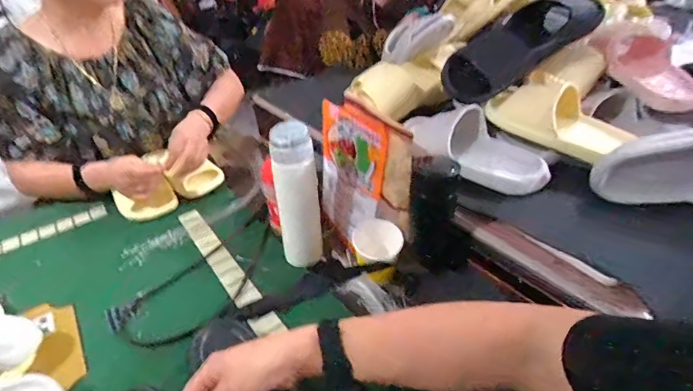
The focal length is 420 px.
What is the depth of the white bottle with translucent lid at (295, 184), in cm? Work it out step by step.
Opposite edges: (286, 120), (307, 267)
Physical size across the line of sight ≈ 23.1 cm
Size in the image = √((307 - 286)² + (267 - 120)²) = 148 px
Distance = focal length × physical size / size in the image = 420 × 23.1 / 148 = 65.6 cm
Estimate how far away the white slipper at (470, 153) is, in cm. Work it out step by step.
Opposite edges: (422, 115), (531, 193)
Physical size across the line of sight ≈ 22.4 cm
Size in the image = √((531 - 422)² + (193 - 115)²) = 134 px
Distance = focal length × physical size / size in the image = 420 × 22.4 / 134 = 70.2 cm
